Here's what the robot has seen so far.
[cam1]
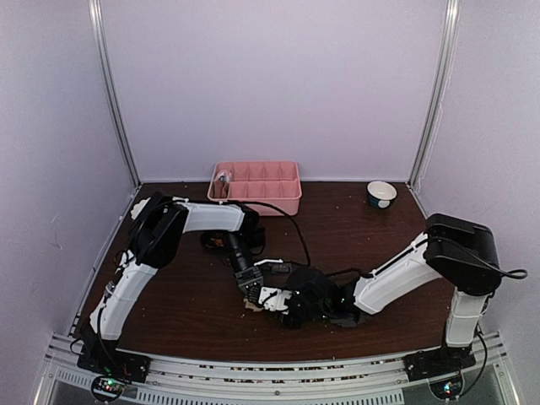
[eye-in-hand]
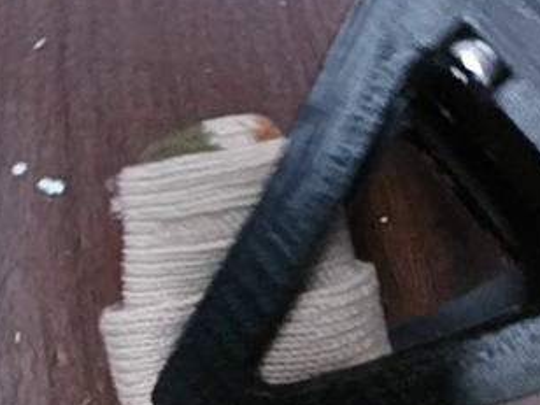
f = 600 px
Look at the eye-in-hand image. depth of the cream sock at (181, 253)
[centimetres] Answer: 8.2
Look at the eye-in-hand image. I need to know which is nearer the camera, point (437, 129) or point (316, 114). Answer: point (316, 114)
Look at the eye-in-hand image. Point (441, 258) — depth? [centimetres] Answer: 13.7
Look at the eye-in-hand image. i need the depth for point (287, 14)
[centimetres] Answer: 14.4
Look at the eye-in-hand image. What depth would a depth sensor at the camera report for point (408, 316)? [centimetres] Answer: 12.9
